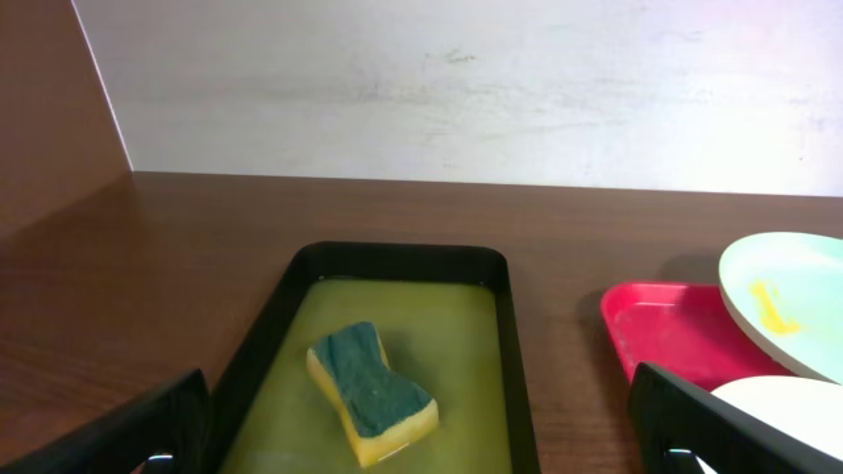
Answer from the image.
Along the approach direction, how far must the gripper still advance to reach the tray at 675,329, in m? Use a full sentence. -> To be level with the tray at 675,329, the gripper must still advance 0.210 meters.
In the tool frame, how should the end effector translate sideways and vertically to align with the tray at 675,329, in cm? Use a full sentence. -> The alignment correction needed for the tray at 675,329 in the gripper frame is 20.8 centimeters right and 14.9 centimeters down.
